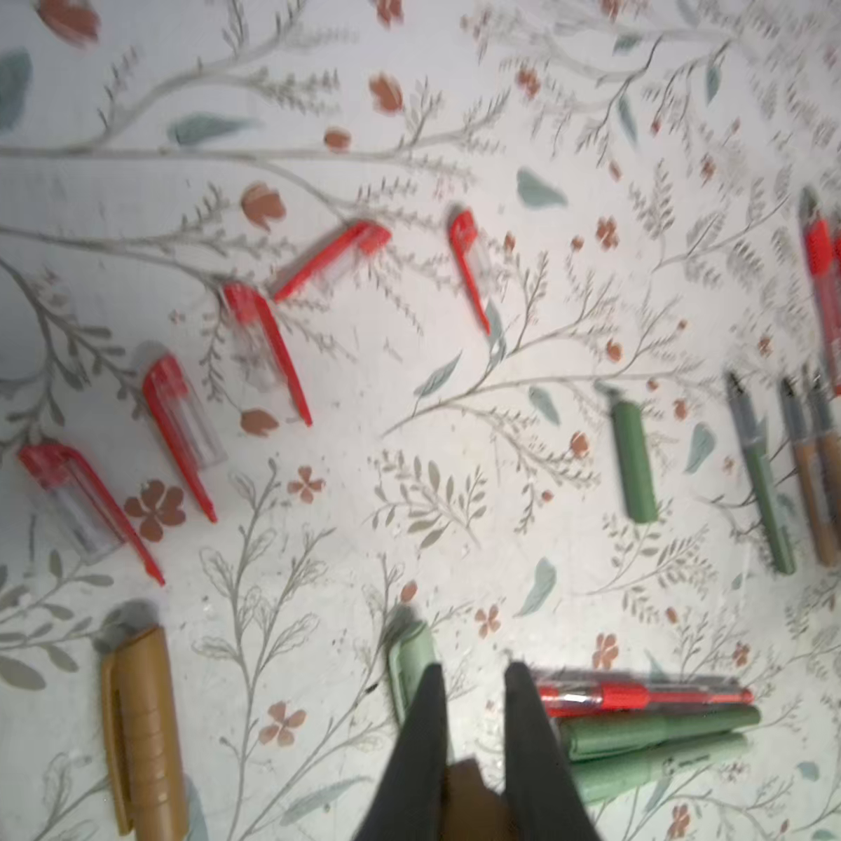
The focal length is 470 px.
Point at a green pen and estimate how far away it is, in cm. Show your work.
Location: (746, 422)
Endpoints: (734, 375), (787, 574)
Size in the image = sqrt((787 - 734)^2 + (574 - 375)^2) = 206 px
Physical size: about 11.9 cm
Distance = focal length * physical size / size in the image = 470 * 11.9 / 206 = 27.2 cm
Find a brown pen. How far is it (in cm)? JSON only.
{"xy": [142, 751], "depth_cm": 13.3}
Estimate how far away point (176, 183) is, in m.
0.16
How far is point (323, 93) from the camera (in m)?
0.19
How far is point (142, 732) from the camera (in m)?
0.13
